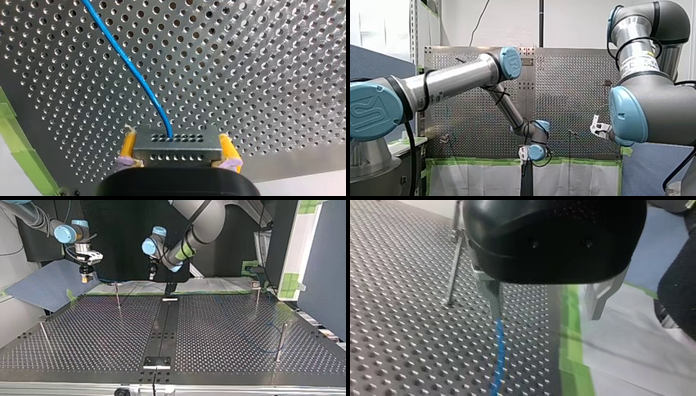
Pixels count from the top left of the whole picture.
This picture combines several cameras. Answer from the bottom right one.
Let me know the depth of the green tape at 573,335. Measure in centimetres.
44.6 cm
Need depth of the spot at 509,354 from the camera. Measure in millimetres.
352 mm
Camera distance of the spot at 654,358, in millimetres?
491 mm
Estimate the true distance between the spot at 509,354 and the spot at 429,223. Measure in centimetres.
46.0 cm
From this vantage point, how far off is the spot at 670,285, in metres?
0.728 m
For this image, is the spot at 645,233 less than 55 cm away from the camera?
Nope
